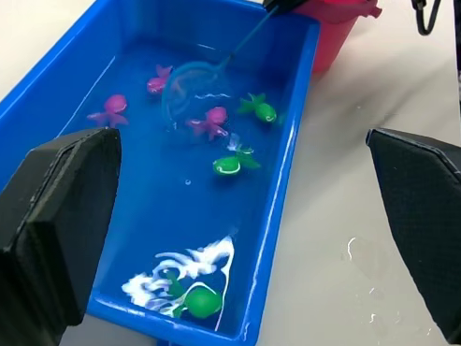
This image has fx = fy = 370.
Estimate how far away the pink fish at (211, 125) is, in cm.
33.6
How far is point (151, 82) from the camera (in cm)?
33.6
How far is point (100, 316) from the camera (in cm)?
17.6
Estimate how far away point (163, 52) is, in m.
0.36
